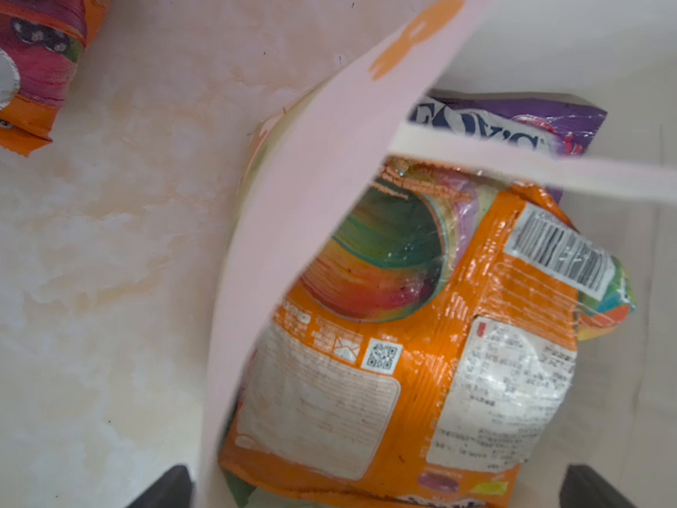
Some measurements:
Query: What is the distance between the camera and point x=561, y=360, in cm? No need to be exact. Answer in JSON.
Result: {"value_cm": 13}
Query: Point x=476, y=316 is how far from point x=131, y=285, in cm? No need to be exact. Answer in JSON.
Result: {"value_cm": 23}
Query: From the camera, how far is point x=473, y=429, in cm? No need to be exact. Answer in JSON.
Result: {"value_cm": 14}
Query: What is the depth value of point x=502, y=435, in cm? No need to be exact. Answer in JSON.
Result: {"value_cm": 14}
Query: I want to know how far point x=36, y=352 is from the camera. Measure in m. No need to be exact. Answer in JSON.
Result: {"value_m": 0.25}
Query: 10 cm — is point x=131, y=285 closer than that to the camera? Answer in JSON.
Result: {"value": false}
